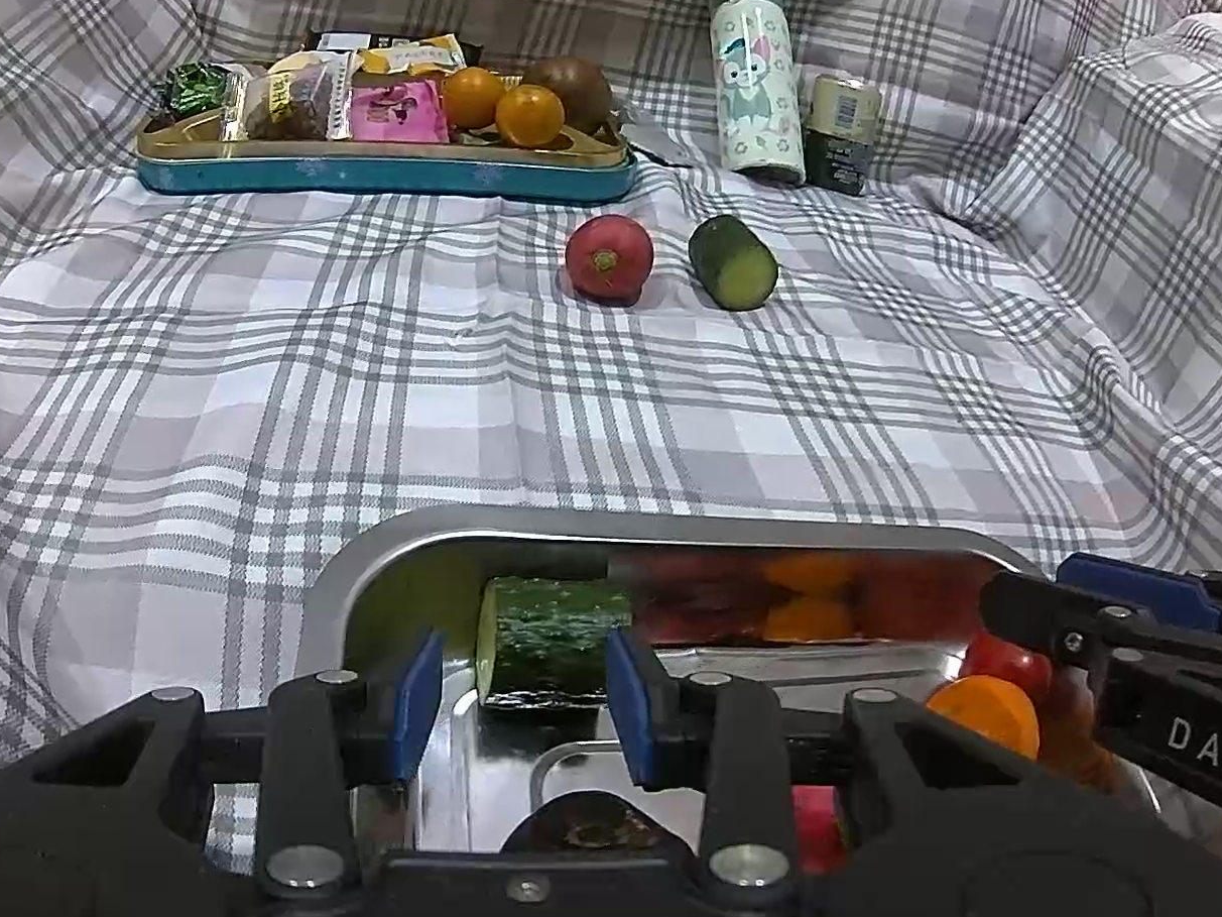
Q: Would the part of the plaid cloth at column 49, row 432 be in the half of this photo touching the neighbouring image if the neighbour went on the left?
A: Yes.
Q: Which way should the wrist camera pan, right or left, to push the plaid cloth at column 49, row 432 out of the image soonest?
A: Right.
